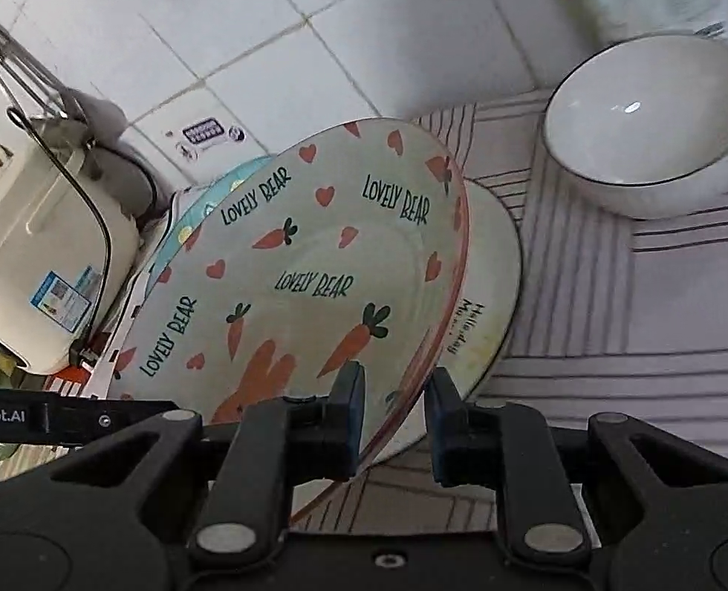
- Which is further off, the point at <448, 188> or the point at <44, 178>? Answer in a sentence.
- I think the point at <44, 178>.
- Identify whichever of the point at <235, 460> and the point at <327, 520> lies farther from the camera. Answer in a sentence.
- The point at <327, 520> is further away.
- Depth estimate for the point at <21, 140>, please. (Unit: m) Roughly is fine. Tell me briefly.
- 0.67 m or so.
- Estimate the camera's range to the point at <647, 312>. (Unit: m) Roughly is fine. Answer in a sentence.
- I'd estimate 0.23 m.
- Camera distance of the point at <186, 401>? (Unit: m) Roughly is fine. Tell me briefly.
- About 0.23 m.
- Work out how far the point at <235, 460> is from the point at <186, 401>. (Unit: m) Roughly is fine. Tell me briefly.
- About 0.16 m, straight-line.
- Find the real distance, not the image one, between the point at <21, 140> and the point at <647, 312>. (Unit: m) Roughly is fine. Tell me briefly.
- Somewhere around 0.81 m.
